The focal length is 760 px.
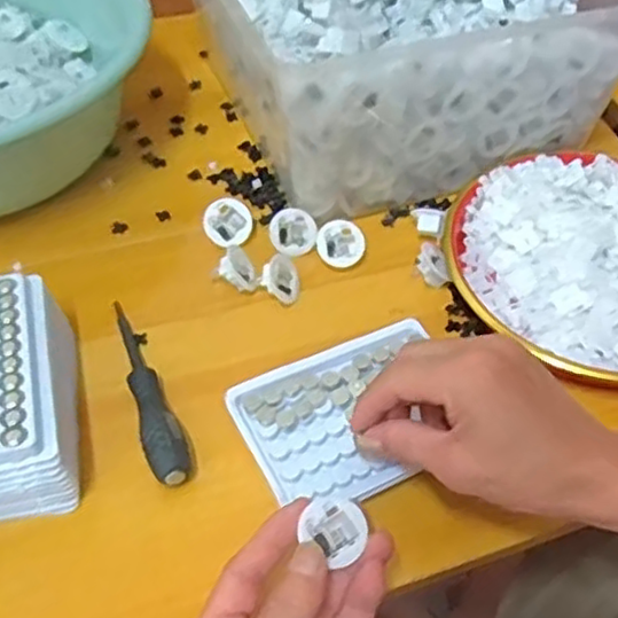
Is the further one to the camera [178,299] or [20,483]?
[178,299]

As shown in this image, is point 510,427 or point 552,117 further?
point 552,117

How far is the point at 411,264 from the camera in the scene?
1.753 feet

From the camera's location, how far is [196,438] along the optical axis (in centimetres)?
44.5

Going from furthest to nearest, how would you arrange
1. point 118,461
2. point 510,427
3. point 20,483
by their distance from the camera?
point 118,461
point 20,483
point 510,427

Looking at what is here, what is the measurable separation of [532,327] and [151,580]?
0.887 feet

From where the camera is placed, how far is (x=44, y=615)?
1.259ft

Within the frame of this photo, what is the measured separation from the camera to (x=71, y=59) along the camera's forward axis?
24.62 inches

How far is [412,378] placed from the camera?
1.198 ft

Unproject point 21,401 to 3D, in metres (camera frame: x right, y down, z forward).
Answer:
(-0.143, 0.048, 0.396)

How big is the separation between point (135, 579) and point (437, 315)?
0.251 metres

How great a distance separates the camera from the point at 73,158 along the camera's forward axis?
0.574 meters

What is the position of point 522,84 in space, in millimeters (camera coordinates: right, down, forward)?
(146, -152, 520)

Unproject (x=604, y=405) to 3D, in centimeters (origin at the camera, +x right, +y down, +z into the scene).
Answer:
(18.3, 5.9, 45.1)

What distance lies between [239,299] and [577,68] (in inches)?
11.20

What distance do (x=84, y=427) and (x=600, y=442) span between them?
0.933 feet

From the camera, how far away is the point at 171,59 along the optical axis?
674mm

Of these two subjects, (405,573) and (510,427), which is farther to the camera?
(405,573)

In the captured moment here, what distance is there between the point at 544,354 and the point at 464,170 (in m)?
0.172

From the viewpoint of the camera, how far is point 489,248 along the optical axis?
52.3 centimetres

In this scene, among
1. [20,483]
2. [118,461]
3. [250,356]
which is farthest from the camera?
[250,356]

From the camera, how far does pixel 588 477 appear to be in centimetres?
33.1

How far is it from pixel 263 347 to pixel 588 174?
27.4cm
